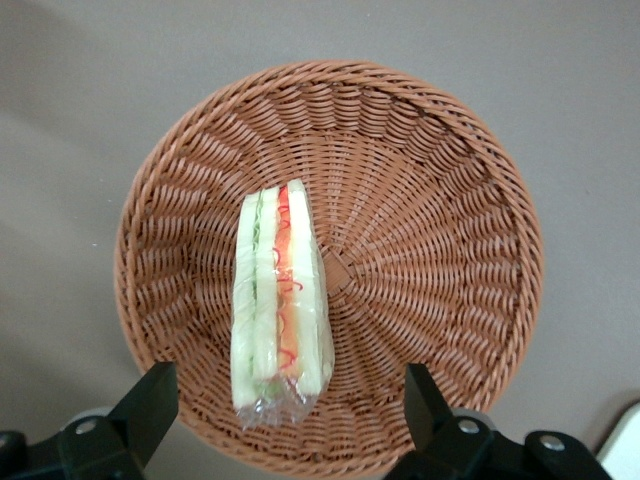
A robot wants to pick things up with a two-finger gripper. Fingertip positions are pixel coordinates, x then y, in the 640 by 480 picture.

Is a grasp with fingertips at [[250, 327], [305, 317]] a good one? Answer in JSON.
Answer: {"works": false, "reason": "too_narrow"}

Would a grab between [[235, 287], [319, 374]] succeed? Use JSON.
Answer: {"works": false, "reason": "finger_hits_object"}

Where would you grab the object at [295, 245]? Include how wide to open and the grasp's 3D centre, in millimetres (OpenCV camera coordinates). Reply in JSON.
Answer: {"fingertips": [[208, 334], [348, 309]], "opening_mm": 83, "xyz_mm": [-26, 44, 223]}

